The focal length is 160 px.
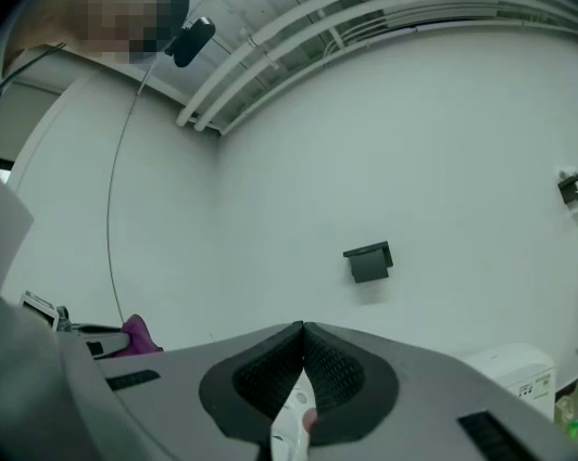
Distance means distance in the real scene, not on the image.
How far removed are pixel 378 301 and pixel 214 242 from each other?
1.257 metres

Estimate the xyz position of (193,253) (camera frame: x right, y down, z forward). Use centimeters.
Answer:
(-71.8, 16.4, 115.1)

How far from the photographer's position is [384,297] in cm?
59.8

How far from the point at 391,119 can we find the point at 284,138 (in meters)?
0.705

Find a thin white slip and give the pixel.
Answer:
(288, 427)

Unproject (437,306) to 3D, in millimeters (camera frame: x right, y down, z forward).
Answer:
(585, 297, 464)

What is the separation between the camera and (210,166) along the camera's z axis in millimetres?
1536

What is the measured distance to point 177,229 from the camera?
110.4cm

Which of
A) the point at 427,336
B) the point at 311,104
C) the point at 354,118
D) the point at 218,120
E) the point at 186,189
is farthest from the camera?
the point at 218,120

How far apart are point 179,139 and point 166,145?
0.176m

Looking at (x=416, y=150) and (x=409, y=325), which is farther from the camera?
(x=416, y=150)

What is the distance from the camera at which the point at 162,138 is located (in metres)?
1.160

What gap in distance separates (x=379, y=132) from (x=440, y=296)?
824 millimetres

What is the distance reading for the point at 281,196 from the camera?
3.314 ft

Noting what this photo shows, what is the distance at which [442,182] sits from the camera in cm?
52.0

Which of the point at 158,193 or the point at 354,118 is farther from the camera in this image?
the point at 158,193

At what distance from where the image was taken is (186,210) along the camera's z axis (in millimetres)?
1206

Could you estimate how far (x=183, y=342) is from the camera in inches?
33.04
